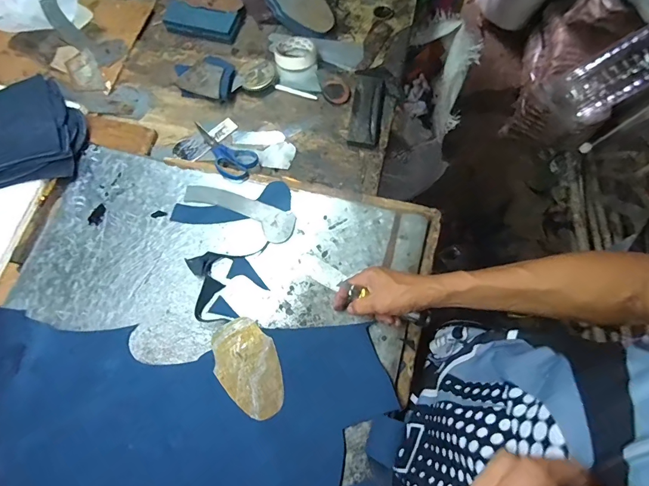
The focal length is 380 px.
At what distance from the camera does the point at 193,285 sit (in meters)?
0.612

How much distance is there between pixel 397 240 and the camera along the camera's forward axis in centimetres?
60.6

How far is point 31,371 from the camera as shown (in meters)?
0.558

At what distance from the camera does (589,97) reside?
1.457 meters

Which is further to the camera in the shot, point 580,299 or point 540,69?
point 540,69

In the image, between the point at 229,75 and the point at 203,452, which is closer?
the point at 203,452

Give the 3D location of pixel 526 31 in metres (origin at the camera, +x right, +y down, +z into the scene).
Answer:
(0.956, -1.004, 1.810)

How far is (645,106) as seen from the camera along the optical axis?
1438 millimetres

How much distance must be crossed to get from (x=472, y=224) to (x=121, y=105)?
4.574ft

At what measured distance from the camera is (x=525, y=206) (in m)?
1.651

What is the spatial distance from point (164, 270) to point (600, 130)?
173.0 cm

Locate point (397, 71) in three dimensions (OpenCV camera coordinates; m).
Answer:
(0.148, -0.347, 0.775)

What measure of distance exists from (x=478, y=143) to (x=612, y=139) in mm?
509

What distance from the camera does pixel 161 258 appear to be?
63.4cm

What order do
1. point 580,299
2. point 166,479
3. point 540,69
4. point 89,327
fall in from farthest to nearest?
point 540,69
point 89,327
point 166,479
point 580,299

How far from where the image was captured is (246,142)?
2.372 ft

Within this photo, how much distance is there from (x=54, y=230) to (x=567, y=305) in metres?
0.776

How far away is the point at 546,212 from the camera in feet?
5.339

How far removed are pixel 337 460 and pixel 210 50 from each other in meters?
0.804

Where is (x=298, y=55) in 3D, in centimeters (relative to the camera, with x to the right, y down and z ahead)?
(-5.5, -39.6, 80.5)

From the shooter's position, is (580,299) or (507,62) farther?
(507,62)

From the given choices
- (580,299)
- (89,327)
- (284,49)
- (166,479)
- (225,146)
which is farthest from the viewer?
(284,49)

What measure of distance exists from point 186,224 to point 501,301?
0.498m
